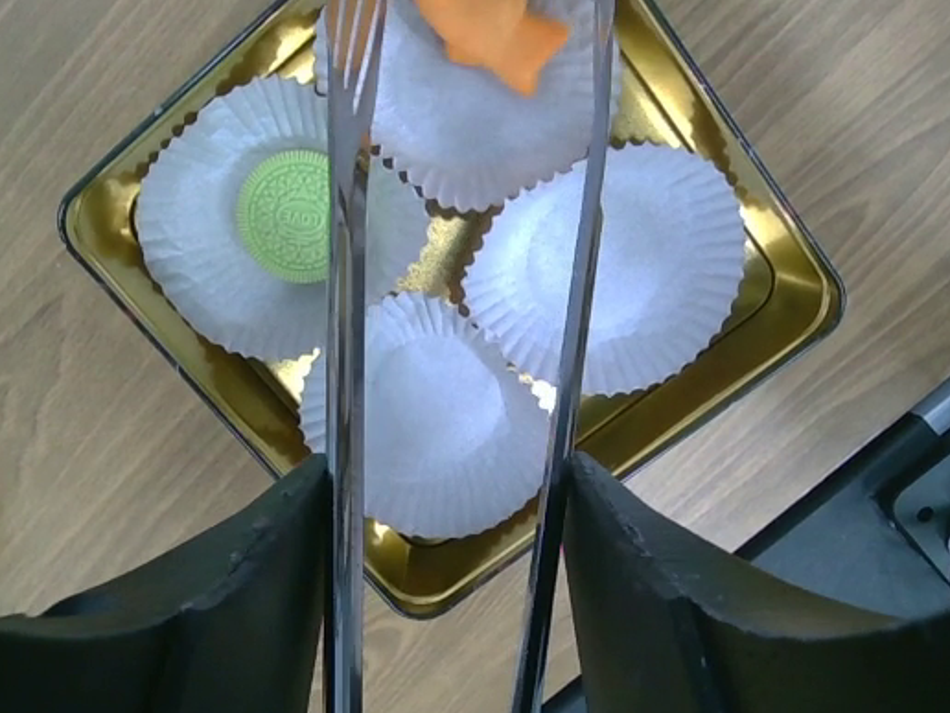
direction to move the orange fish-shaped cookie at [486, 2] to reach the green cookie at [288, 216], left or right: left
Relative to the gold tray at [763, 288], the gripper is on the left.
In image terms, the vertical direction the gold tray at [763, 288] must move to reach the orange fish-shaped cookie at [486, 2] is up.
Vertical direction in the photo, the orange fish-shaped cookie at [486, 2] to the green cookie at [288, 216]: down.
